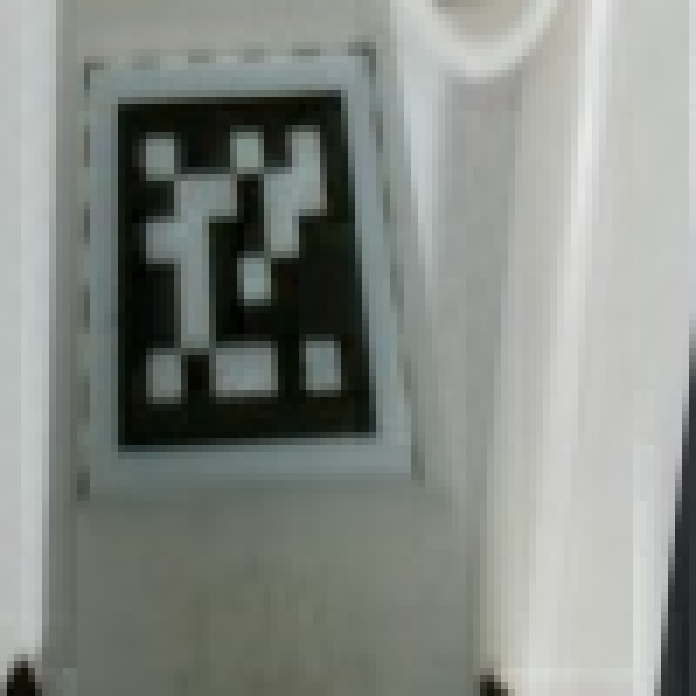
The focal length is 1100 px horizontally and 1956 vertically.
> Measure the straight-line distance from point (490,302) to point (671,316). (Unit: centimetres) Number only.
3.5
> is the camera less than 40 centimetres away from point (490,302)
Return a boolean.
true
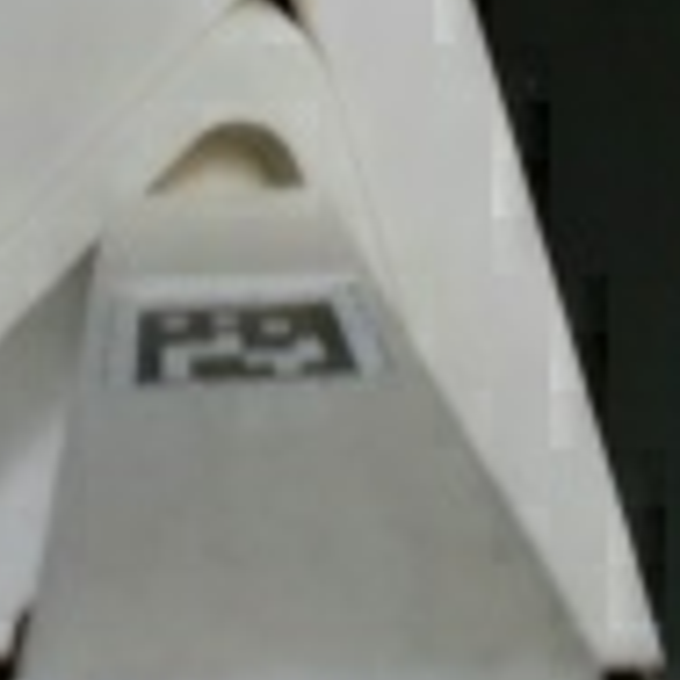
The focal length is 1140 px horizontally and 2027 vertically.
> Measure the straight-line distance from point (10,444) to point (430,97). (Unit: centimetres) Number only.
7.6
> is the camera less than 8.8 centimetres away from point (278,278)
Return a boolean.
false
